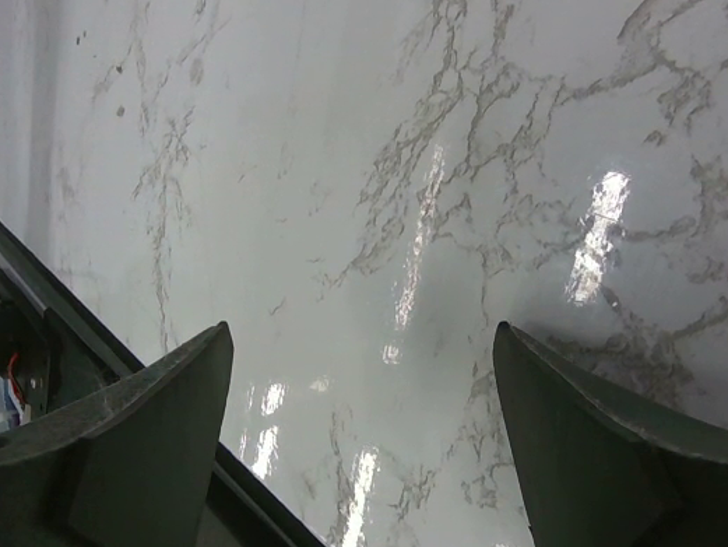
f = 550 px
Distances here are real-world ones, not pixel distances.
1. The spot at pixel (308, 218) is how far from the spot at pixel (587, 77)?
The distance separating the spot at pixel (587, 77) and the spot at pixel (308, 218) is roughly 113 millimetres.
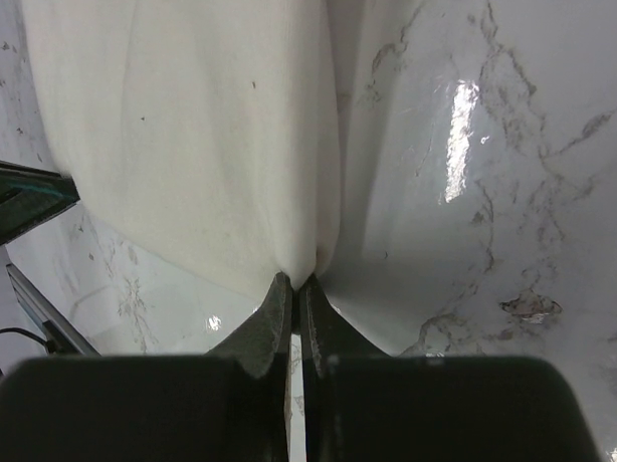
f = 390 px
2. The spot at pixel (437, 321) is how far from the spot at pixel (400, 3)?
The distance separating the spot at pixel (400, 3) and the spot at pixel (437, 321) is roughly 89 millimetres.
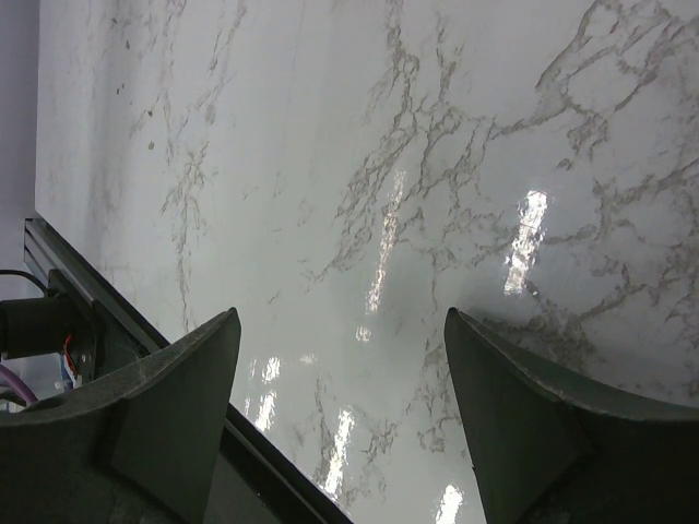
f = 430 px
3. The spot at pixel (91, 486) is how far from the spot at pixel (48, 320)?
The distance separating the spot at pixel (48, 320) and the spot at pixel (91, 486) is roughly 469 millimetres.
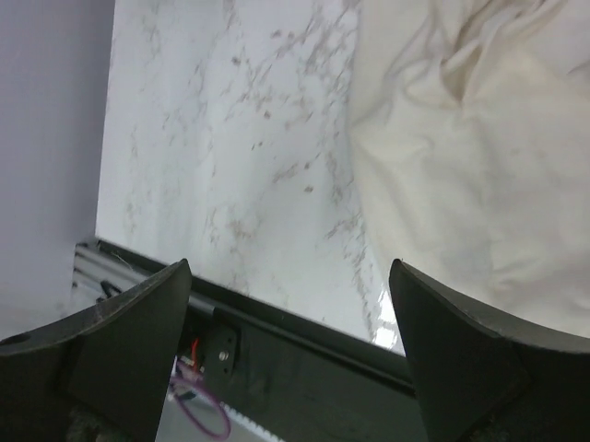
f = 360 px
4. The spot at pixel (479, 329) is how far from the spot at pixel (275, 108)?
The distance separating the spot at pixel (275, 108) and the spot at pixel (479, 329) is roughly 372 millimetres.
